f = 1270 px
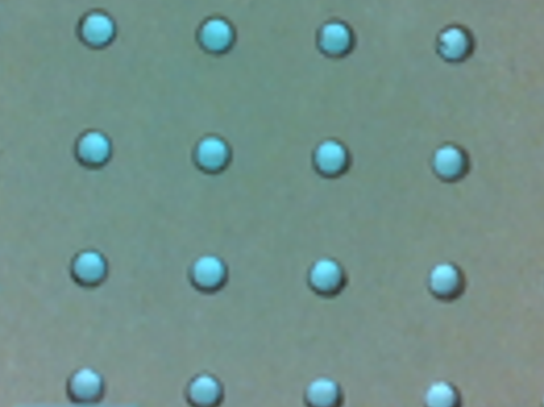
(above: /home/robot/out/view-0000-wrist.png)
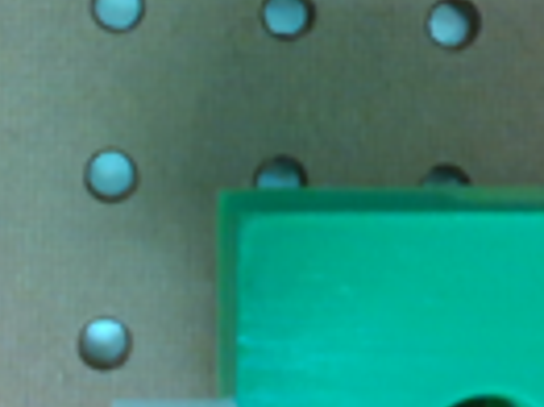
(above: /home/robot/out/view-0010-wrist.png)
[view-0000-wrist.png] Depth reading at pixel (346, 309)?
I'd say 27.6cm.
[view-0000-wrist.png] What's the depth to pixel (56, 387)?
Looks like 27.3cm.
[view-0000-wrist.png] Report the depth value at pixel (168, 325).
Pixel (168, 325) sits about 27.3cm away.
